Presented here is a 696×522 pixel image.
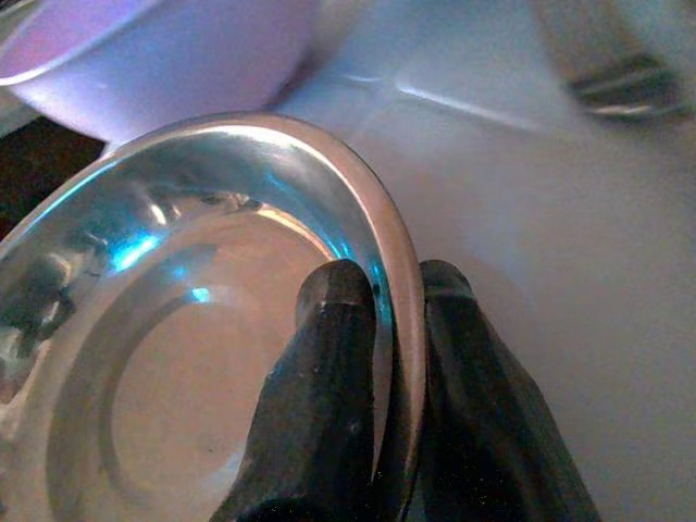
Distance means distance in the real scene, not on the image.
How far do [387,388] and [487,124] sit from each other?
0.09 m

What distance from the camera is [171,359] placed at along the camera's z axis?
0.455ft

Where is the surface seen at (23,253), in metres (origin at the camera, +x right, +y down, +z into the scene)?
(-0.118, 0.000, 0.159)

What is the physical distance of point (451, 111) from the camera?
0.470 ft

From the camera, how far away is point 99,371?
0.477 ft

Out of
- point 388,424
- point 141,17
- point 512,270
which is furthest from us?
point 141,17

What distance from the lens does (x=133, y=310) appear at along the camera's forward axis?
6.08 inches

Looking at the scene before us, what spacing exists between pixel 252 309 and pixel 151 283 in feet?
0.15

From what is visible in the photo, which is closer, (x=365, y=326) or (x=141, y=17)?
(x=365, y=326)

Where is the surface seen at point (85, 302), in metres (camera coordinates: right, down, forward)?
(-0.096, 0.018, 0.160)

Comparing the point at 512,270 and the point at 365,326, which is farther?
the point at 512,270

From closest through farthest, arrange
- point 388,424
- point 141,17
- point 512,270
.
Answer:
1. point 388,424
2. point 512,270
3. point 141,17

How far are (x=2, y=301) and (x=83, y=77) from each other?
0.08m

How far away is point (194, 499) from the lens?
0.11m

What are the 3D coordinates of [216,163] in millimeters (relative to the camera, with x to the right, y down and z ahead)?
(-41, -29, 139)

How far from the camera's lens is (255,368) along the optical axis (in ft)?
0.41

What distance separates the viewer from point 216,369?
130mm

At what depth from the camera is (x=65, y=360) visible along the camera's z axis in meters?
0.15

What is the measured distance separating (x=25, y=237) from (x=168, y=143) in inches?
2.72

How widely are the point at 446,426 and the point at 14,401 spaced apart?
152 millimetres

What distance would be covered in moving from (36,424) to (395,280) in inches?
5.19

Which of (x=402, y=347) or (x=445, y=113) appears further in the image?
(x=445, y=113)

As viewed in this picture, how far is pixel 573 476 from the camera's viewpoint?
56mm
